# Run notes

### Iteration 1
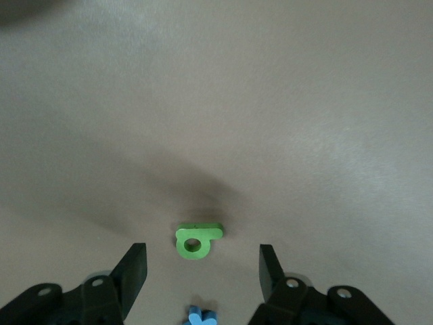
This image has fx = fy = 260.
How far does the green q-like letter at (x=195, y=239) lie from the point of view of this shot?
18.7 cm
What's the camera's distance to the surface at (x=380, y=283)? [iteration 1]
19.9 cm

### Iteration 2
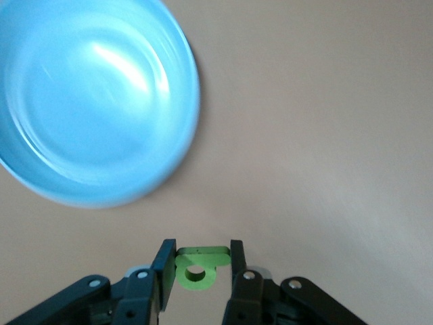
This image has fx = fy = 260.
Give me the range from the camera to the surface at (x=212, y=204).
26.0 cm
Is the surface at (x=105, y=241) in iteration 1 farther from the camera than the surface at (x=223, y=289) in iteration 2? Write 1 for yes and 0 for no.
0
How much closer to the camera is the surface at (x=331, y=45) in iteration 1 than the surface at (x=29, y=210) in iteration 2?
10.1 cm
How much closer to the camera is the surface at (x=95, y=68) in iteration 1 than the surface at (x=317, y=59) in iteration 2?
8.0 cm
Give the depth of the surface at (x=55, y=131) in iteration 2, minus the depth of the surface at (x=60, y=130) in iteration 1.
7.9 cm
